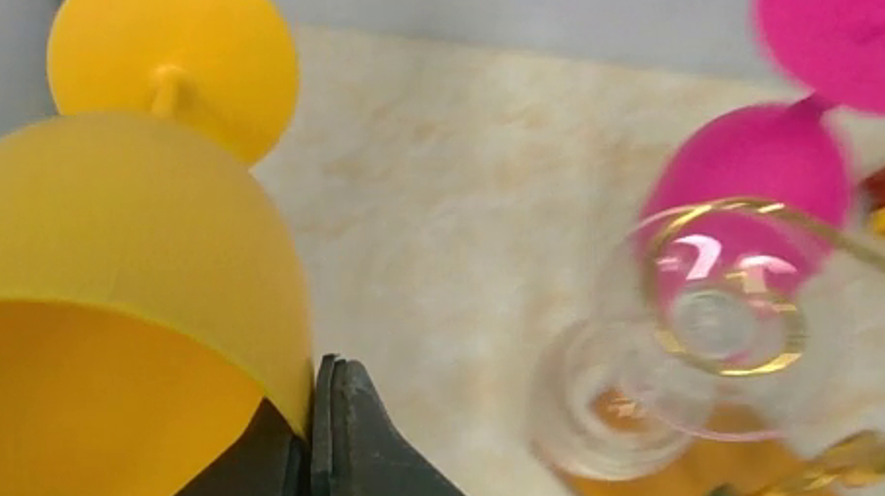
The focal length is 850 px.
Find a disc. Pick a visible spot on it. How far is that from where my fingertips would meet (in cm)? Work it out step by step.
Where the fingertips would meet: at (324, 381), depth ≈ 14.9 cm
Disc: at (168, 28), depth ≈ 24.7 cm
Forward = object depth − fingertip depth = 24.7 − 14.9 = 9.8 cm
Right of the fingertips ≈ -4.6 cm
Down from the fingertips ≈ -9.1 cm
Distance = √(forward² + right² + down²) = √(9.8² + (-4.6)² + (-9.1)²) = 14.1 cm
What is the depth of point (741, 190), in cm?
33.3
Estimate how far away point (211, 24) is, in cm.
24.8
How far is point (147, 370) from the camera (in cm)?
16.4
